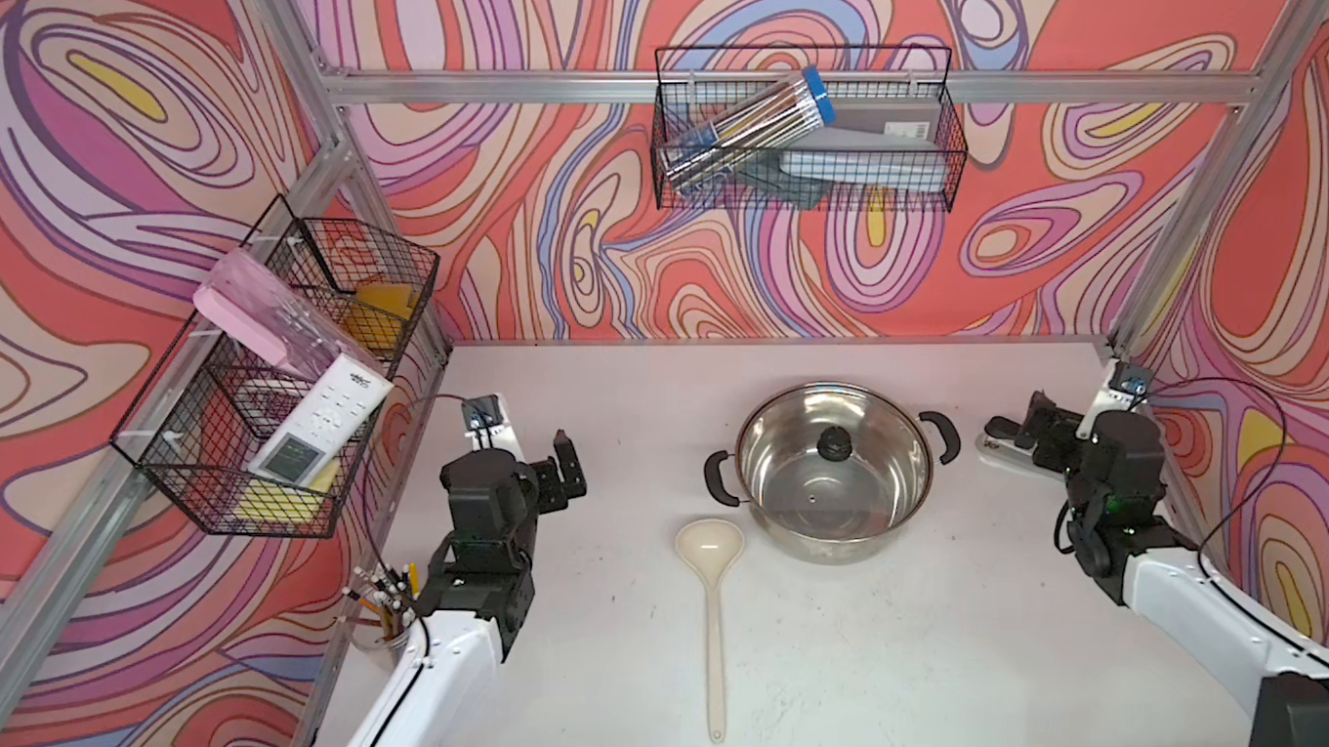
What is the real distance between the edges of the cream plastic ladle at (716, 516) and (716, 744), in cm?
26.9
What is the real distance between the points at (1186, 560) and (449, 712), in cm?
59.6
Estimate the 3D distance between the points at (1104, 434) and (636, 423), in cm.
83.9
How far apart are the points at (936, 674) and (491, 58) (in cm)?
94.7
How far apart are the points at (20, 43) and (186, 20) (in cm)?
19.5
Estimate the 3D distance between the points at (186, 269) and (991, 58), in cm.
94.6
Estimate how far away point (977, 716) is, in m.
0.84
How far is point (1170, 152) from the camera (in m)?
1.00
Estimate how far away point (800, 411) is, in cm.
95.3
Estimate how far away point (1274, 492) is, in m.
0.93
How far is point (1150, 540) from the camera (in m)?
0.64
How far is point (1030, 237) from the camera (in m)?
1.12
